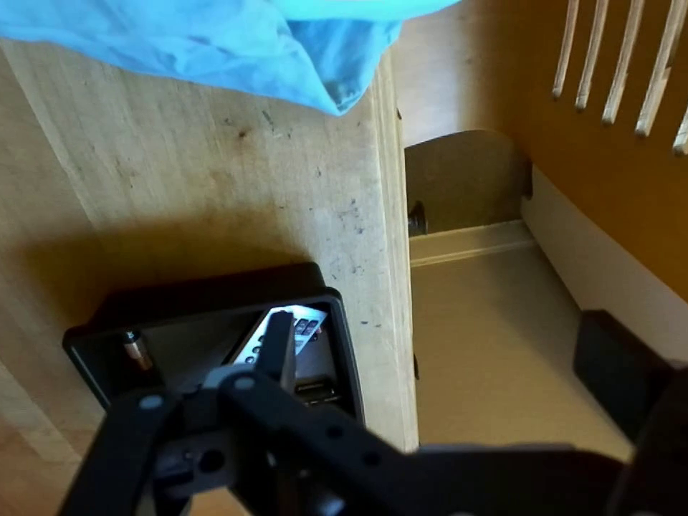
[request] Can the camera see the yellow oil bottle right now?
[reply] no
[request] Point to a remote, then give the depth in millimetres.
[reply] (309,319), 328 millimetres
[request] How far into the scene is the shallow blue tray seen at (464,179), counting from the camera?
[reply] shallow blue tray not found
